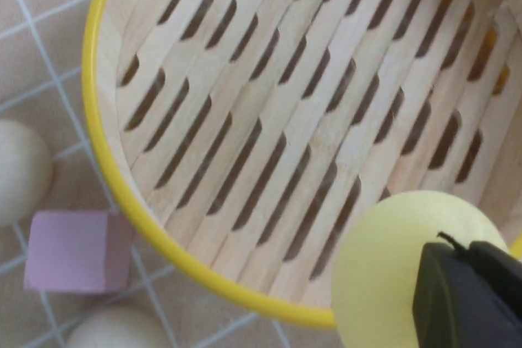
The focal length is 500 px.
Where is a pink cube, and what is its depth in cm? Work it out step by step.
Position in the image: (81, 239)
Edges: (29, 248), (130, 254)
Span in pixels = √((130 − 29)² + (254 − 248)²) = 101 px
True span ≈ 4.5 cm
Depth = focal length × true span ÷ span in pixels = 500 × 4.5 ÷ 101 = 22.3 cm
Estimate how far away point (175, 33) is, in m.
0.25
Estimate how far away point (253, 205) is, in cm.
23.7
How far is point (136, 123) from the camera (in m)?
0.25
